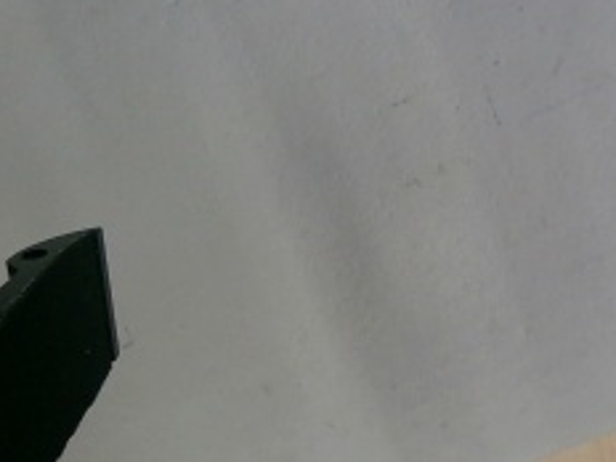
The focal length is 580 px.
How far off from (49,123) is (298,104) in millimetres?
85

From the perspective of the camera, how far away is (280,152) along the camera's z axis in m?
0.194

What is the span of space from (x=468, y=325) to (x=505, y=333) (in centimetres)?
1.4

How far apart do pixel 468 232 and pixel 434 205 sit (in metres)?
0.015

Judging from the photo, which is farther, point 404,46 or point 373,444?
point 373,444

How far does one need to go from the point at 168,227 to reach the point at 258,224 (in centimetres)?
3.1

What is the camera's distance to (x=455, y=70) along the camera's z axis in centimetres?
18.6

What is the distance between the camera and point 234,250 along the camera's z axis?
20.2 cm

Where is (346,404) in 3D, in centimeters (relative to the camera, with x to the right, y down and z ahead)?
(1.4, 6.3, 21.2)

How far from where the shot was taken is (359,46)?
7.32 inches

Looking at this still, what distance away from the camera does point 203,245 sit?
0.202 m

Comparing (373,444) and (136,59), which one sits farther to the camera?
(373,444)

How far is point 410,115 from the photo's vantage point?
190mm

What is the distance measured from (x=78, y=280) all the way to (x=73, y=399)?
18 millimetres

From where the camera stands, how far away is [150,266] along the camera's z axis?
204 mm

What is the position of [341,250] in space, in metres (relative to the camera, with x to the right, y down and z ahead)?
(0.012, 0.007, 0.200)

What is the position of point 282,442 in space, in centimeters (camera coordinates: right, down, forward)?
(-0.9, 7.8, 21.6)

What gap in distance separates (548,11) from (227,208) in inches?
4.87

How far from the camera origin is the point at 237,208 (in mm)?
199

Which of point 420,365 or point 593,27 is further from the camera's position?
point 420,365

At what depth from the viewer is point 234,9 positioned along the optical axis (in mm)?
185
